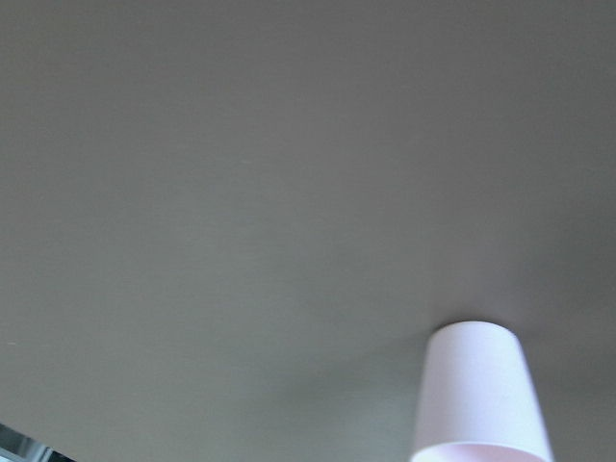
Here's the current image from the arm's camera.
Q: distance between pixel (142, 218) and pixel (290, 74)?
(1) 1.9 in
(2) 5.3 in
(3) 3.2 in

(2) 5.3 in

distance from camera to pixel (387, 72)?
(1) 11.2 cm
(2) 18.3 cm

(2) 18.3 cm

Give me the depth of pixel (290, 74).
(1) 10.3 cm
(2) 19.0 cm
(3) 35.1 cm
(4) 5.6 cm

(2) 19.0 cm

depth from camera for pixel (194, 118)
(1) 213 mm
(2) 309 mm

(1) 213 mm

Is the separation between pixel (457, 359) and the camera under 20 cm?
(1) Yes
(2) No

(2) No

